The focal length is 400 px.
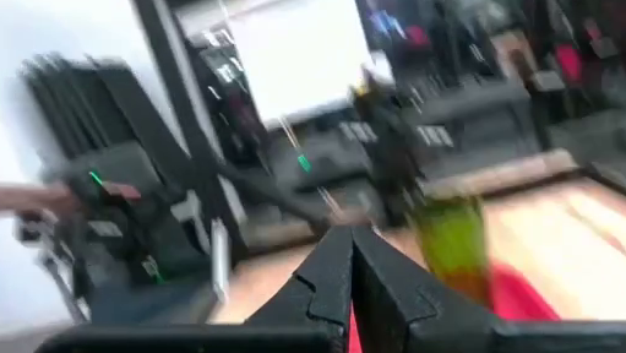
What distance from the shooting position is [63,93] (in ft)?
8.71

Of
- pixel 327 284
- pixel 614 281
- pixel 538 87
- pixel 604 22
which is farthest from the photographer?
pixel 538 87

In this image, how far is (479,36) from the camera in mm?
3171

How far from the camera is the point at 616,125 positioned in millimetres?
3438

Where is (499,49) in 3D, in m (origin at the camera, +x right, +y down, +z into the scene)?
(1.382, -0.940, 2.913)

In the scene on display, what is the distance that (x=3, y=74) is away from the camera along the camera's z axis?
2710 millimetres

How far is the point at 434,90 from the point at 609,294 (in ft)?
3.69

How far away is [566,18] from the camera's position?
2254mm

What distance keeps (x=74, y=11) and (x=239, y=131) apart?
1.82 m

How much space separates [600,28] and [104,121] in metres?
3.14

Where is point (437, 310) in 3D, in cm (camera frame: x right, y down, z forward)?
(2.0, 2.1, 6.2)

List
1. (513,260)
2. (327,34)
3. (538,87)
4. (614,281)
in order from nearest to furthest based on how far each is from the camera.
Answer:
(614,281), (513,260), (538,87), (327,34)

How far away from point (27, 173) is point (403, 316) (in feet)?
11.52

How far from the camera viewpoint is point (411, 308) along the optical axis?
0.06 metres

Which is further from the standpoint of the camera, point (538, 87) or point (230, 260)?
point (538, 87)

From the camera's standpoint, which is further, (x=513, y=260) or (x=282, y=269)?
(x=282, y=269)

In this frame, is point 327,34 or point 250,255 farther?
point 327,34

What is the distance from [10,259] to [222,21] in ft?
9.23

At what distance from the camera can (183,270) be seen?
95.6 centimetres

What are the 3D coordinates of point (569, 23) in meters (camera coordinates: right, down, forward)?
(1.468, -0.874, 2.238)

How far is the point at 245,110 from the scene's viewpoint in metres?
4.17

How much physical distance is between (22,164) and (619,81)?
4.77 metres

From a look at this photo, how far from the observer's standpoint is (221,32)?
4.01 metres
